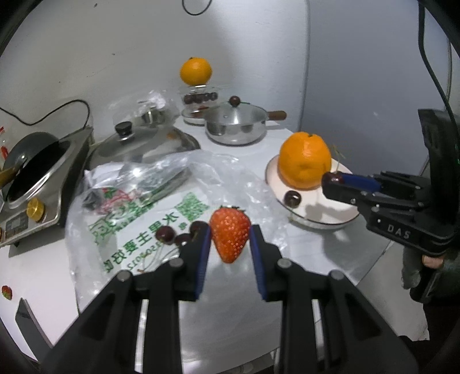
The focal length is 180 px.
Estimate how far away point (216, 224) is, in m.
0.122
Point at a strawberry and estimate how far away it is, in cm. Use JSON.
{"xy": [230, 235], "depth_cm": 11.7}
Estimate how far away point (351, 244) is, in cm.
21.3
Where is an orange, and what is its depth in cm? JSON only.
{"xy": [305, 164], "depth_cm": 24.6}
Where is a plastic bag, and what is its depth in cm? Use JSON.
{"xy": [161, 207], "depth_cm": 28.1}
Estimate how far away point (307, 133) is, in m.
0.260
